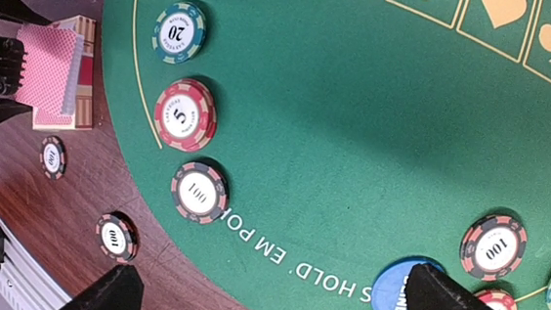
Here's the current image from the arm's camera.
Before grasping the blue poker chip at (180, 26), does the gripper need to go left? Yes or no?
yes
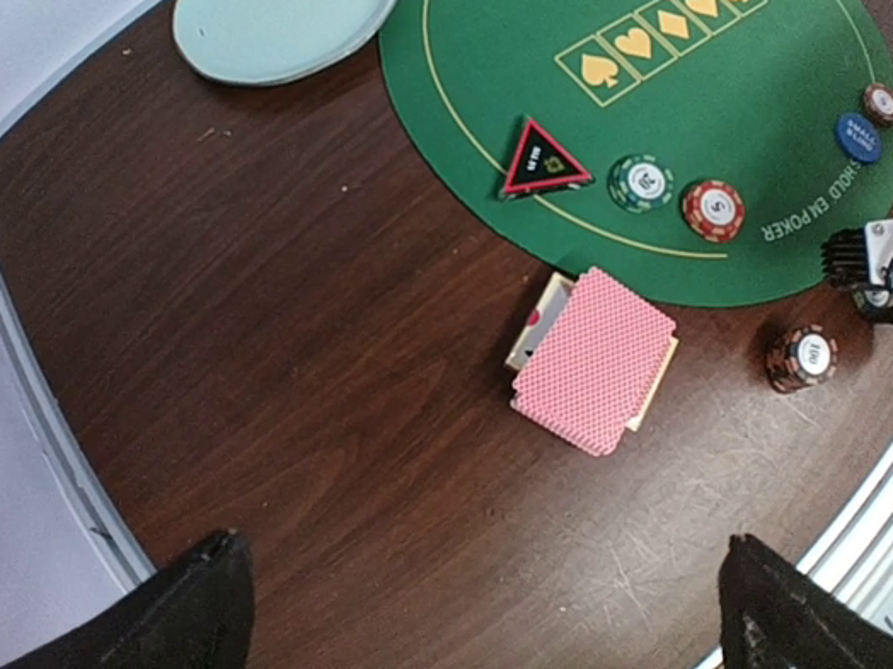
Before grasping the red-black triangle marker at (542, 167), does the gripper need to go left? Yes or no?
no
